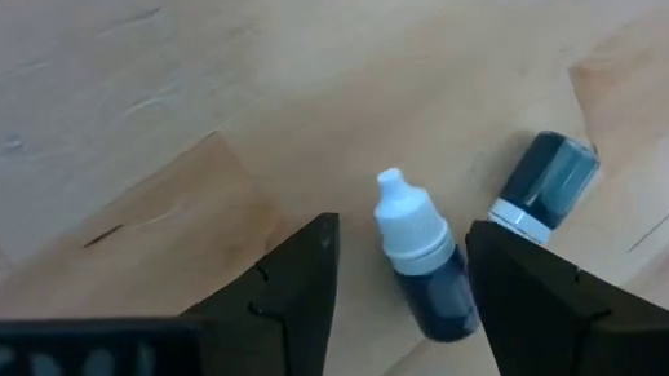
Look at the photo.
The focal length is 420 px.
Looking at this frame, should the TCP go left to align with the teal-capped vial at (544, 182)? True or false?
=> false
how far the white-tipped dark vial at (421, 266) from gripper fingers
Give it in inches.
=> 0.4 in
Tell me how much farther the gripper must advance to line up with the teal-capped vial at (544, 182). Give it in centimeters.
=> 0.8 cm
